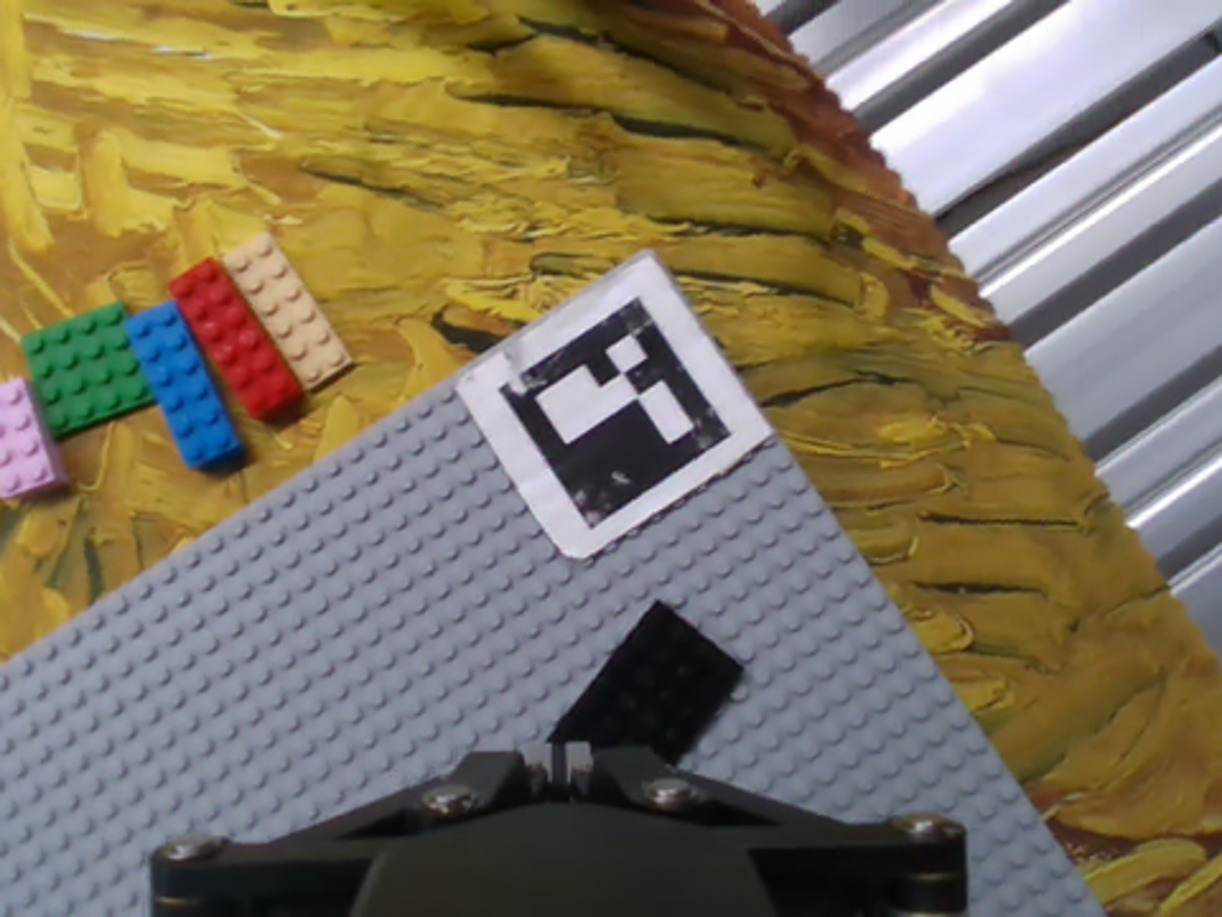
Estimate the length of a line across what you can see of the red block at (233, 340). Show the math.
Physical size ≈ 5.0 cm
Edges: (187, 270), (280, 410)
Size in the image = sqrt((280 - 187)^2 + (410 - 270)^2) = 168 px
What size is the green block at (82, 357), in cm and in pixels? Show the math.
Physical size ≈ 3.2 cm
Edges: (68, 319), (105, 419)
Size in the image = sqrt((105 - 68)^2 + (419 - 319)^2) = 107 px
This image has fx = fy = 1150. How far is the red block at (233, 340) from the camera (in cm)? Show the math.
Distance from the camera = focal length * physical size / size in the image = 1150 * 5.0 / 168 = 34.2 cm
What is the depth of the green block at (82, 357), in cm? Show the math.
Distance from the camera = focal length * physical size / size in the image = 1150 * 3.2 / 107 = 34.4 cm
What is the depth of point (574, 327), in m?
0.340
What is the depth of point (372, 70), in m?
0.348
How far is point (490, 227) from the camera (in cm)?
34.6
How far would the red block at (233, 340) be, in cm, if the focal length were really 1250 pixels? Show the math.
Distance from the camera = focal length * physical size / size in the image = 1250 * 5.0 / 168 = 37.2 cm
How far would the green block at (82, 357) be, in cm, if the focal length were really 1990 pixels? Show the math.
Distance from the camera = focal length * physical size / size in the image = 1990 * 3.2 / 107 = 59.5 cm
